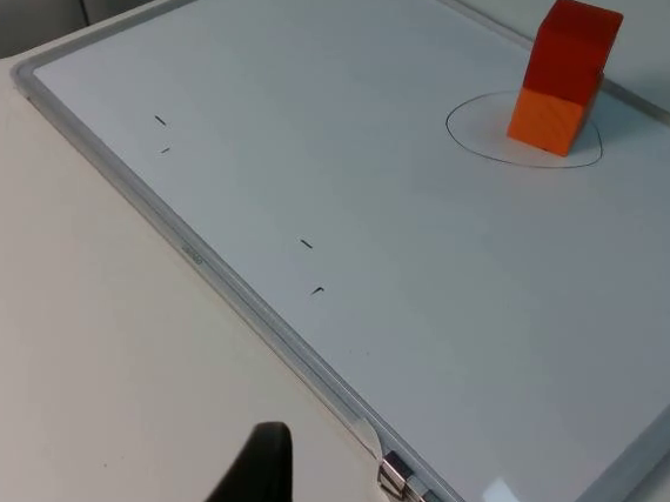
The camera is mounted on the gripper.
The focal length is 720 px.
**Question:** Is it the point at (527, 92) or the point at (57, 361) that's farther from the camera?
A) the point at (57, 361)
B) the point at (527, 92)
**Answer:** B

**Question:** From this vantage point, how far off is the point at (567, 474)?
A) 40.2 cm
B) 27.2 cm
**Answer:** A

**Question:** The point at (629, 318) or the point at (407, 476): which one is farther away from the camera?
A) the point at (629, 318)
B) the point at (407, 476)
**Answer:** A

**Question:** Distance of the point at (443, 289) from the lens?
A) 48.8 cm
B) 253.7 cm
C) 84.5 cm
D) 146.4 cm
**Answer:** A

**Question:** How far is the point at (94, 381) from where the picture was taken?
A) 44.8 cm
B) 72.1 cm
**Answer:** A

